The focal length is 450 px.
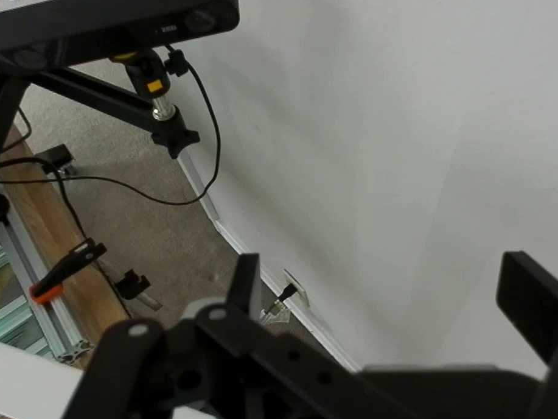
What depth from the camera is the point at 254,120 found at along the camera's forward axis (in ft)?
1.964

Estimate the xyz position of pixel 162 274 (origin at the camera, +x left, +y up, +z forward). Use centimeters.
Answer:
(38.6, -21.8, 150.4)

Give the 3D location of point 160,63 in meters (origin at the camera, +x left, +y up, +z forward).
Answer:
(0.091, 0.113, 0.349)

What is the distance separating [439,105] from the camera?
287mm

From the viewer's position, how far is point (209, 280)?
1.466 metres

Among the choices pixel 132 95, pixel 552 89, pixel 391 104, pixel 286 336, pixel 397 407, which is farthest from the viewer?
pixel 132 95

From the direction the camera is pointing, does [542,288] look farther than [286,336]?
Yes

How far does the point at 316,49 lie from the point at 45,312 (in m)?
0.483

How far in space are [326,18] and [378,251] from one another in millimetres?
296

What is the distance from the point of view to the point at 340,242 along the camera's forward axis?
0.627m

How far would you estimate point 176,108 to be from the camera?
395 mm

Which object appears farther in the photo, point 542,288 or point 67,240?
point 67,240

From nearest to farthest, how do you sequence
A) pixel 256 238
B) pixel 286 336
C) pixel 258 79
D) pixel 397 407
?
pixel 397 407 → pixel 286 336 → pixel 258 79 → pixel 256 238

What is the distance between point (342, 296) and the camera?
0.822 metres

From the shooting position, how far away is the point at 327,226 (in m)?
0.629

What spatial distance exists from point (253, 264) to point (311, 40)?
267 mm

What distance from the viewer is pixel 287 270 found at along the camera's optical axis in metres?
1.090

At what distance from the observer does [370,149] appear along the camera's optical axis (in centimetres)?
39.4

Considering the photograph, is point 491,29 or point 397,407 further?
point 491,29

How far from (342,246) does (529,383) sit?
54.8 cm

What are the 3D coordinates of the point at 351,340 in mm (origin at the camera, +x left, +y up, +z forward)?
(-166, -300, 1014)

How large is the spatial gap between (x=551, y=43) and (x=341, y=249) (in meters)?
0.463

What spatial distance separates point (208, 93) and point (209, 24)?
1.319 ft
